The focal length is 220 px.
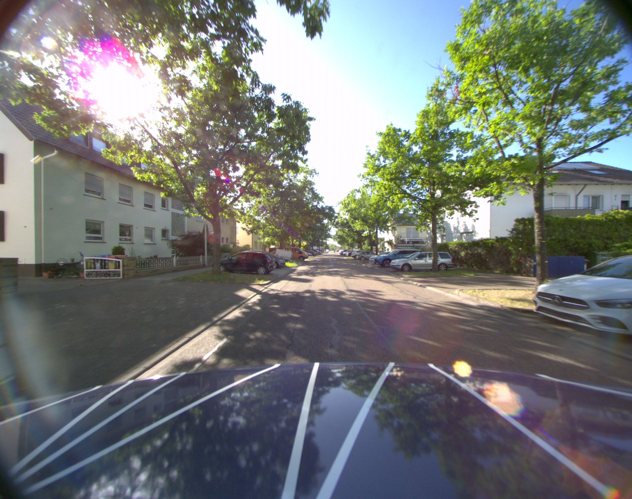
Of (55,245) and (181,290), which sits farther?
(55,245)

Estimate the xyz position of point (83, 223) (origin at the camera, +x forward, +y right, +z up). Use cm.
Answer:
(1293, -1359, 165)

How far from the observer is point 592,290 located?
4.50 metres

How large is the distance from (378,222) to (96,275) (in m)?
23.7

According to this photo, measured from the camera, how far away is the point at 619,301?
394 centimetres

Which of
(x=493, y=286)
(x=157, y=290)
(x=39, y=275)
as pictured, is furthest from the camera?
(x=39, y=275)

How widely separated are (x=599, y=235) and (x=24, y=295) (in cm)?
2558

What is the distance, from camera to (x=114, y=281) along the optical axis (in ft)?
33.6

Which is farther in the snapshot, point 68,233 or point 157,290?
point 68,233

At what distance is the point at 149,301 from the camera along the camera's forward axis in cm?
704

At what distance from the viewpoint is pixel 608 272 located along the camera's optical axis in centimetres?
503

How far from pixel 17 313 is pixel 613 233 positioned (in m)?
24.7

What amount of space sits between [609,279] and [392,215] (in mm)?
22155

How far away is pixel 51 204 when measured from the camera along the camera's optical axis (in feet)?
37.3

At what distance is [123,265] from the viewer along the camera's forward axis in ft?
33.3

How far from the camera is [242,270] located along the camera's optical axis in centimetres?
1394

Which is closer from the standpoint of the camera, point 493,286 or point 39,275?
point 493,286

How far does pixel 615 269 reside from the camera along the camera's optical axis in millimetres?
5017

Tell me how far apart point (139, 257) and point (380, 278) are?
1638 cm

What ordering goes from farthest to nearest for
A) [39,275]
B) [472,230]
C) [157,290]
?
[472,230]
[39,275]
[157,290]

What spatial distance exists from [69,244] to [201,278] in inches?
319

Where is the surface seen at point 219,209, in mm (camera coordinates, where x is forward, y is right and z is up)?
(11686, -5174, 2232)

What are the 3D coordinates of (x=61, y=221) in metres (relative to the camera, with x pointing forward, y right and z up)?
(11.86, -13.65, 1.63)
